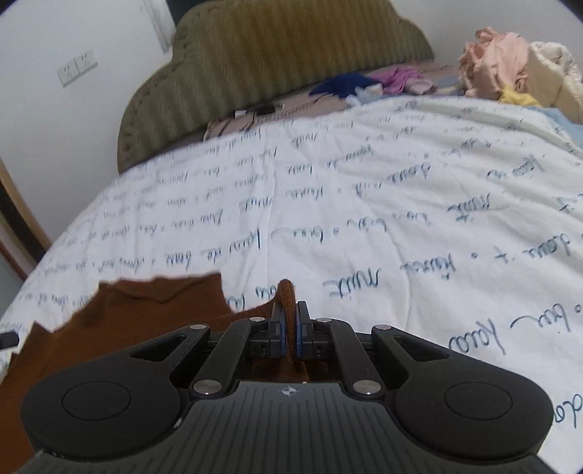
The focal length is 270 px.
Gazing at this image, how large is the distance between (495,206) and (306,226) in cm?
18.7

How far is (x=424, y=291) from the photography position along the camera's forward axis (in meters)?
0.171

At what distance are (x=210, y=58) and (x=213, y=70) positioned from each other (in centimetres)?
5.9

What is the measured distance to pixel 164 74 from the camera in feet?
2.831

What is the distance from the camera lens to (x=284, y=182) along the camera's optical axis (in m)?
0.337

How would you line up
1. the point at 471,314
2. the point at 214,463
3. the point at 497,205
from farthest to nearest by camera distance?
the point at 497,205, the point at 471,314, the point at 214,463

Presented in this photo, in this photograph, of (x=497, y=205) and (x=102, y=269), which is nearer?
(x=497, y=205)

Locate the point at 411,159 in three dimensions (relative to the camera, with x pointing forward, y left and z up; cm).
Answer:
(29.2, -14.8, 10.3)

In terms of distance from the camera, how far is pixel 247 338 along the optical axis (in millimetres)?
85

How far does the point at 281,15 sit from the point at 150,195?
1127 mm

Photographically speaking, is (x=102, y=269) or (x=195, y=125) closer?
(x=102, y=269)

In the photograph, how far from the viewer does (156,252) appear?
11.99 inches

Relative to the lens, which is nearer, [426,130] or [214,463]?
[214,463]

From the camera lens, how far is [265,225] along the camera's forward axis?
0.281 meters

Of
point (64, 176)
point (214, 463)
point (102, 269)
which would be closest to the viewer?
point (214, 463)

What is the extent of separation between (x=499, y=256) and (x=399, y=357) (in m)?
0.162

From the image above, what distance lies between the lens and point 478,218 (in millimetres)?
196

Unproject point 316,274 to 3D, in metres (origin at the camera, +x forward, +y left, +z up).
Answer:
(0.215, -0.022, -0.024)

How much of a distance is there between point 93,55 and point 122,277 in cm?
108.5

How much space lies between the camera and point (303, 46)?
1.066 metres

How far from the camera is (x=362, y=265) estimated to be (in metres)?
0.207

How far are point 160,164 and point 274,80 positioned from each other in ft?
2.762

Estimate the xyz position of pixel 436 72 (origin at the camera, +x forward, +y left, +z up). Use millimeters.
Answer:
(1048, -769, 897)
